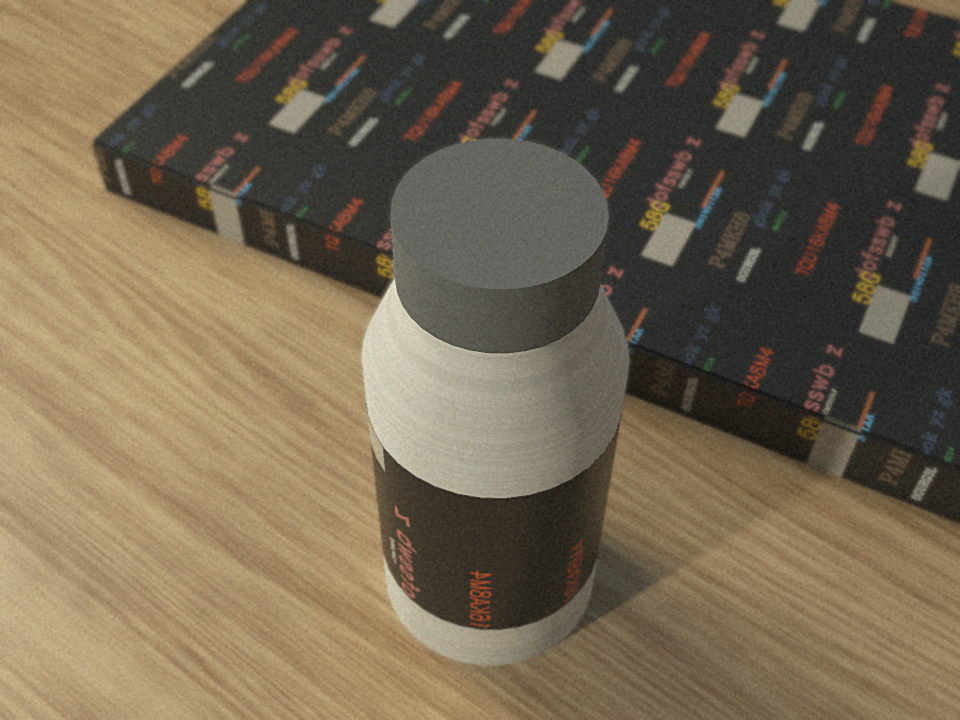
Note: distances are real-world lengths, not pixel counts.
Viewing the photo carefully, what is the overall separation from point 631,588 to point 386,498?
0.064 meters

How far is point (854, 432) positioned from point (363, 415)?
0.105 meters

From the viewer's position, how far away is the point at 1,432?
0.259m

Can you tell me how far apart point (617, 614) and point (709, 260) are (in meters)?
0.087

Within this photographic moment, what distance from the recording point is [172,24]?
0.355m

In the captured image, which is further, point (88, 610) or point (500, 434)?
point (88, 610)

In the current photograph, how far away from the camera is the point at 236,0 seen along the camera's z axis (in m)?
0.364

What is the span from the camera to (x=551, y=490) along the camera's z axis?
0.593ft

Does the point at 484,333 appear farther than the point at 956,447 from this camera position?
No

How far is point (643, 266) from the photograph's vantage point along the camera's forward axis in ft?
0.883

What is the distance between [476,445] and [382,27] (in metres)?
0.190

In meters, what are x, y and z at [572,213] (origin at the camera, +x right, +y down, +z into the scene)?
(0.013, -0.020, 0.161)

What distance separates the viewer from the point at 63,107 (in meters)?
0.330

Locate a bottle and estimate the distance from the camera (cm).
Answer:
[494, 398], 16.7 cm

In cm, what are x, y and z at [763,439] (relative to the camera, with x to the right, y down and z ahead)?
(6.2, 1.7, 25.5)

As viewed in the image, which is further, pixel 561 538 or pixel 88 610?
pixel 88 610

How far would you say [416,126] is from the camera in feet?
0.984

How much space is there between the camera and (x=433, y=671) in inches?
8.81
